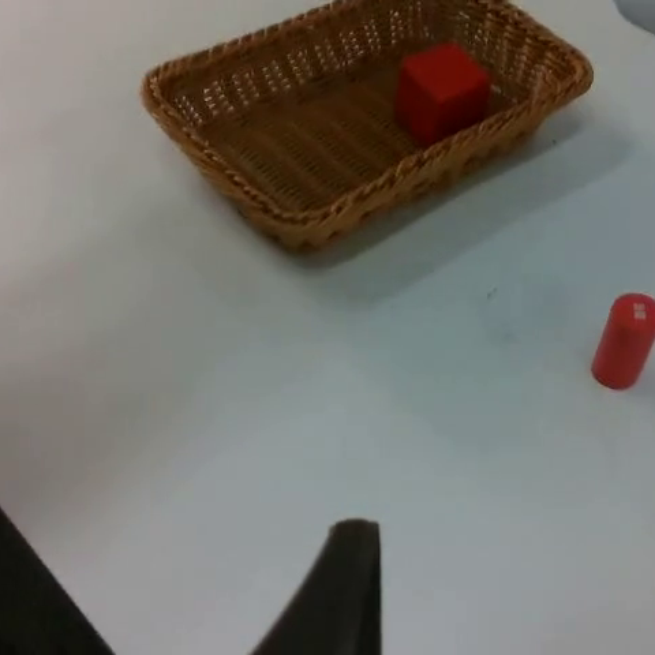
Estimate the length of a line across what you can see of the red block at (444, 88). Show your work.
Actual span: about 7.2 cm
Opposite edges: (396, 112), (484, 70)
Span in pixels = sqrt((484 - 396)^2 + (112 - 70)^2) = 98 px
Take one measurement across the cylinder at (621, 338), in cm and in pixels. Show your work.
Actual span: about 2.9 cm
Opposite edges: (603, 331), (650, 350)
Span in pixels = sqrt((650 - 603)^2 + (350 - 331)^2) = 51 px
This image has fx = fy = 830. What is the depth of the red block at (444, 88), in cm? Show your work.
Depth = focal length * actual span / span in pixels = 830 * 7.2 / 98 = 61.0 cm
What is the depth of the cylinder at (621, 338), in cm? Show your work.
Depth = focal length * actual span / span in pixels = 830 * 2.9 / 51 = 47.2 cm
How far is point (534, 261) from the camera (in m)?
0.582
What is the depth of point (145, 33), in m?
0.732
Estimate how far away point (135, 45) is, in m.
0.720
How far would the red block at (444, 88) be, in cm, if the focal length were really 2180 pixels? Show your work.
Depth = focal length * actual span / span in pixels = 2180 * 7.2 / 98 = 160.2 cm
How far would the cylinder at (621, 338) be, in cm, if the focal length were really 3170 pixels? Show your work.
Depth = focal length * actual span / span in pixels = 3170 * 2.9 / 51 = 180.3 cm
